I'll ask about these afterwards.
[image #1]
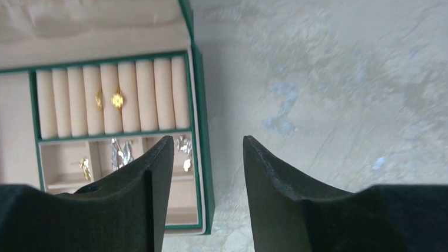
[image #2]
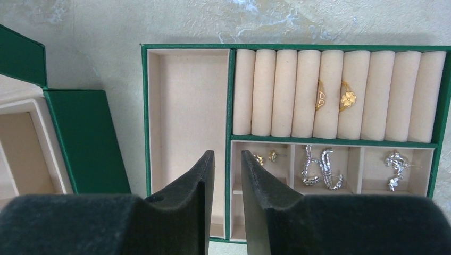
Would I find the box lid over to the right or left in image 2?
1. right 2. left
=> 2
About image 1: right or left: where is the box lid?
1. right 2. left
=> 2
